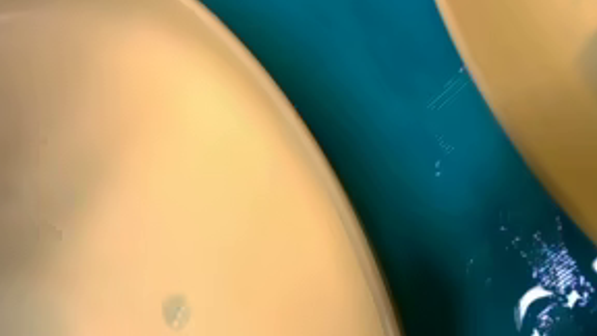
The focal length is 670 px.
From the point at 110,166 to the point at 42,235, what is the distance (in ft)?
0.068

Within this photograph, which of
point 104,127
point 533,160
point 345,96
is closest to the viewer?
point 533,160

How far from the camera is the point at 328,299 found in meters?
0.104

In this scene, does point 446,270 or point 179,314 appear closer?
point 446,270

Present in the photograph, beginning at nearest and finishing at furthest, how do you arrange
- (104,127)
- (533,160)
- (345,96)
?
(533,160), (345,96), (104,127)

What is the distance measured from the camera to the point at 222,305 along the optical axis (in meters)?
0.114

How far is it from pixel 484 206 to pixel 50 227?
82mm

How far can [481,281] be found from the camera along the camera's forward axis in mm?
94

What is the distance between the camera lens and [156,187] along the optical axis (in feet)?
0.403

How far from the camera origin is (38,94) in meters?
0.137

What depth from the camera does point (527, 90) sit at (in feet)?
0.288

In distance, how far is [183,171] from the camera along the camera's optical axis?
120mm

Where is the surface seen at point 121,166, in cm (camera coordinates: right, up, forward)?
(-3.0, 0.0, 12.7)

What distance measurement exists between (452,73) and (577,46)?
0.019m

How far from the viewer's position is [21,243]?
13.8cm

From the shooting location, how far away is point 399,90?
103 millimetres

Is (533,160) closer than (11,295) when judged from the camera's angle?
Yes

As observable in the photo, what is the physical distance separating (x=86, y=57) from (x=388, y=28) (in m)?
0.058

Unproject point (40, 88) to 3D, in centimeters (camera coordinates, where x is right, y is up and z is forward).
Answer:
(-4.7, 1.5, 13.7)

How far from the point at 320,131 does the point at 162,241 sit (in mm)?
35

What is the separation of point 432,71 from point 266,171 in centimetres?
3.2

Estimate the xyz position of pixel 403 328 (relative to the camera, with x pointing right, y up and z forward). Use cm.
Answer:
(1.6, -2.4, 9.8)

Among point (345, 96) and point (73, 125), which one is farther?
point (73, 125)
